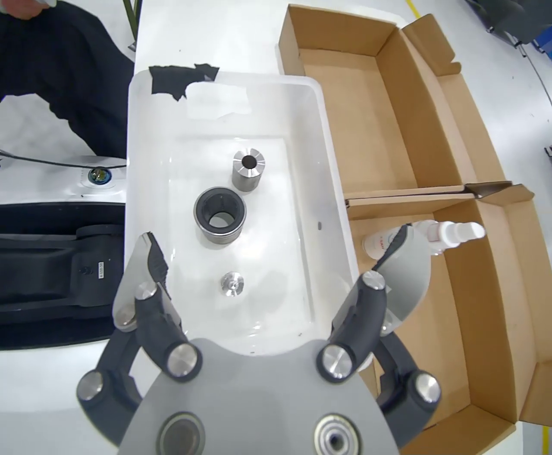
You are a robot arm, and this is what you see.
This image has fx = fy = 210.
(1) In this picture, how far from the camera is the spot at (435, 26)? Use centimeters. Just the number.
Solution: 34
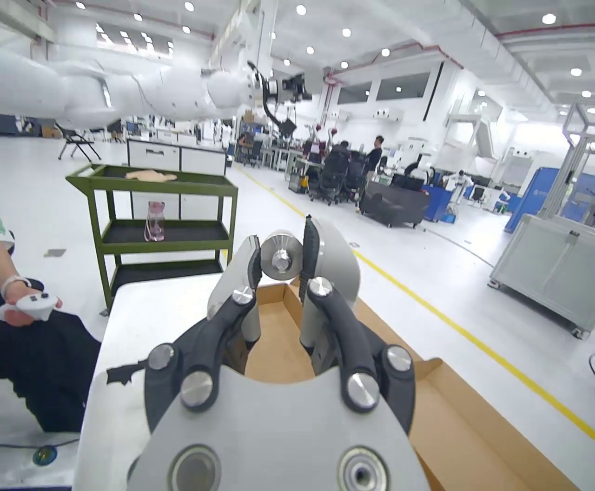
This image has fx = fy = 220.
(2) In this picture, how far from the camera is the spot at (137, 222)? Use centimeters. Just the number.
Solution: 131
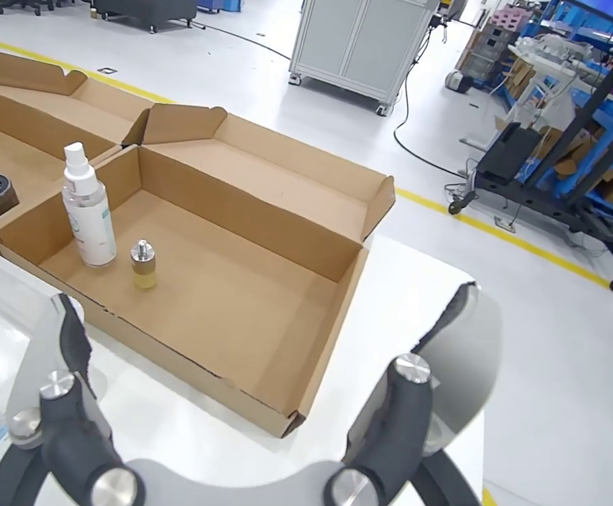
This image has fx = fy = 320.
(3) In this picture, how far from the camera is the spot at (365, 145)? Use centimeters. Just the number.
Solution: 217
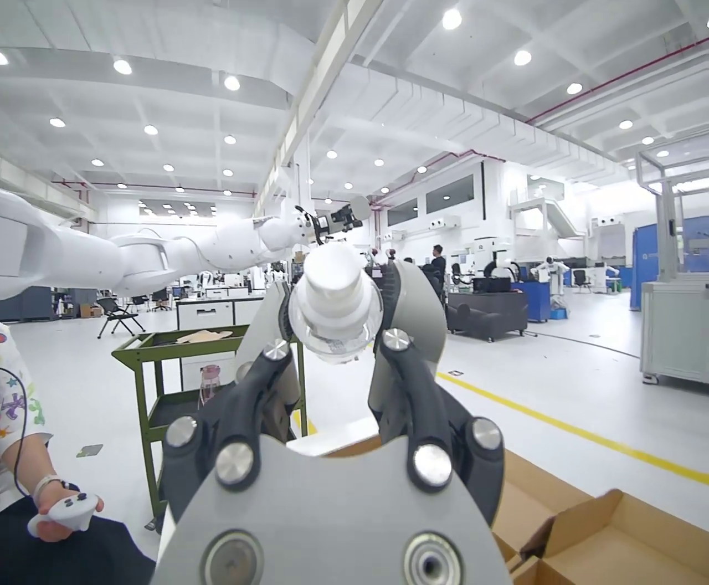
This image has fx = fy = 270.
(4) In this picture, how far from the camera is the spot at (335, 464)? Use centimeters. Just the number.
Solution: 6
